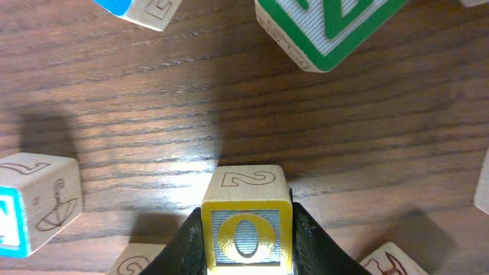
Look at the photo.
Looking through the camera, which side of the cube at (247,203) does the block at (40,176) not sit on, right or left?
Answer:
right
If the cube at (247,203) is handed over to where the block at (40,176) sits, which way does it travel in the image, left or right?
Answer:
left
